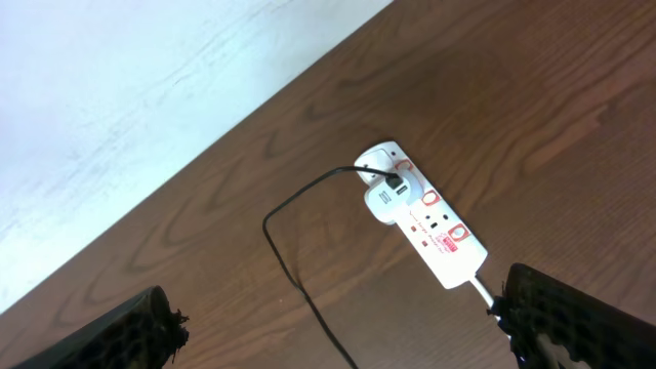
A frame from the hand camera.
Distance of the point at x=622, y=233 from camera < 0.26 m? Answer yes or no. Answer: No.
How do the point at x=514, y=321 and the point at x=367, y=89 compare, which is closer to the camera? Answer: The point at x=514, y=321.
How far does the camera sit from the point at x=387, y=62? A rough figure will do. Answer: 0.54 m.
